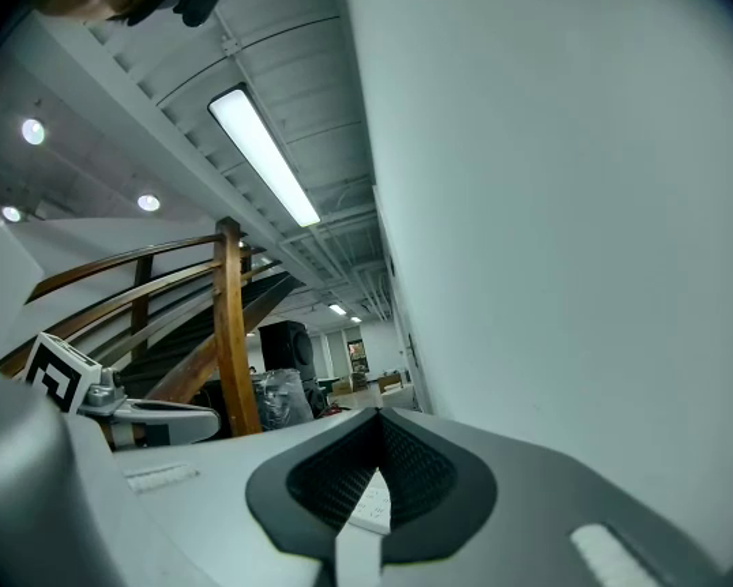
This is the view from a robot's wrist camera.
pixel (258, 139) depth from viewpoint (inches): 35.2
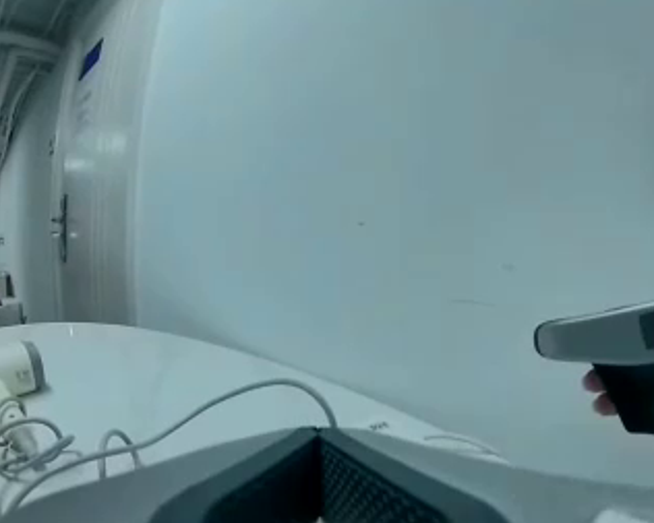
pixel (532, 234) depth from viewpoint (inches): 12.8
